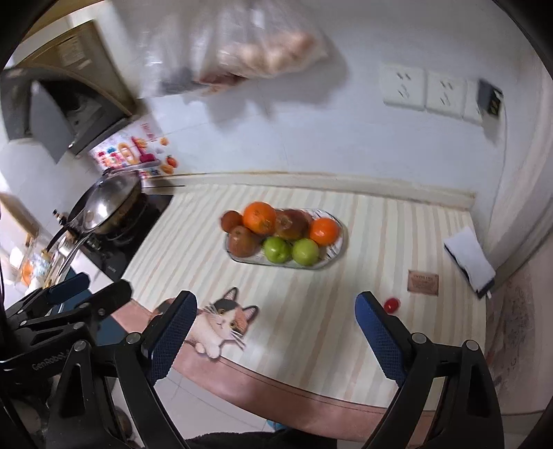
How far is point (268, 52) located from point (346, 383), in centimeters?
Answer:
It's about 56.1 cm.
Judge whether point (346, 383) lies more than 18 cm away from the camera. (Y/N)
Answer:
Y
I'd like to know the distance between point (200, 171) and point (217, 152). [centimeters]
Answer:
Best guess: 13.9 cm.
Which one's further back, point (365, 342) or point (290, 315)?
Answer:
The farther one is point (290, 315).
Farther one, point (200, 171) or point (425, 263)?
Answer:
Point (200, 171) is deeper.
